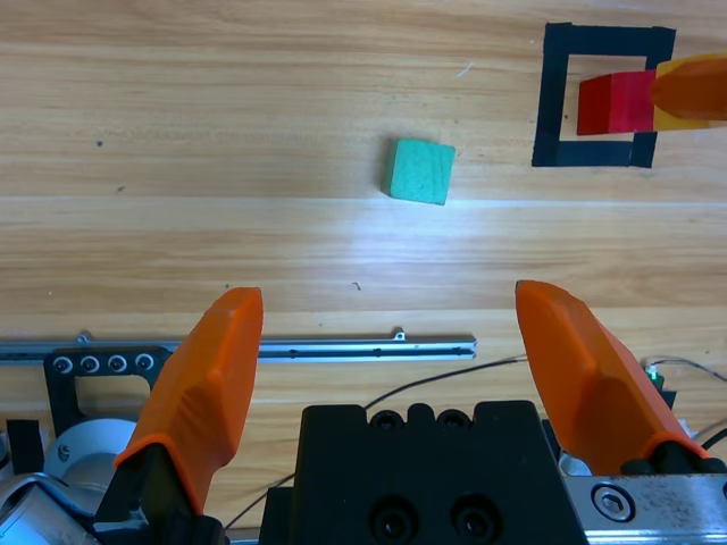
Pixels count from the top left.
A straight line from the table at <340, 221> to the spot at <357, 68> would be one hundred thirteen millimetres long.
Checking the spot at <493, 379> against the spot at <357, 68>, the farther from the camera turns out to be the spot at <493, 379>.
The photo places the table at <340, 221> at a depth of three hundred fifty millimetres.
The estimated depth of the spot at <387, 150> from the camera is three hundred forty millimetres.
